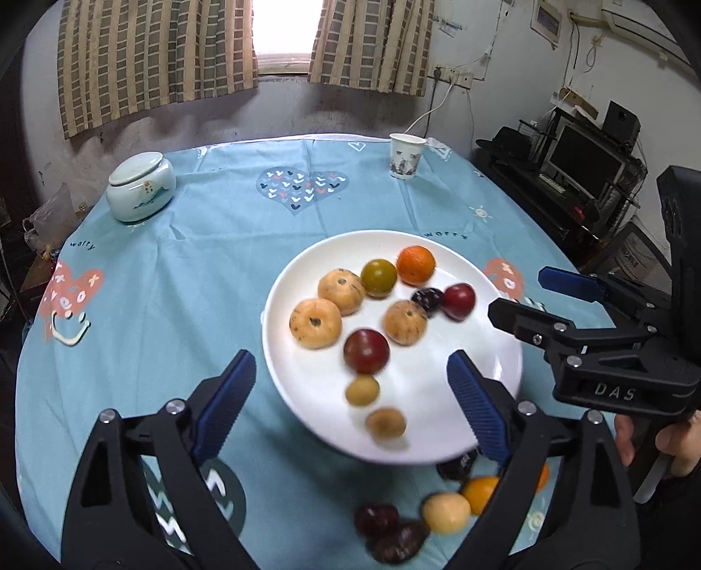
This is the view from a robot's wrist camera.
Question: Give me the direct distance from the paper cup @ (406, 156) to the white plate @ (438, 430). Give it in centimetres. Digits only.
Answer: 45.8

Question: The paper cup @ (406, 156) — depth? Give it in centimetres. Digits only.
Answer: 47.1

Question: What's the additional depth of the spot at pixel (366, 242) compared with the white plate @ (438, 430)? Give it in centimetres. Digits only.
Answer: 12.2

Question: Looking at this photo, is the spot at pixel (563, 218) or the spot at pixel (530, 350) farther from where the picture was taken?
Answer: spot at pixel (563, 218)

Question: What's the camera depth reading for the lidded ceramic jar @ (141, 187)? Give it in centimetres. Digits only.
Answer: 30.5

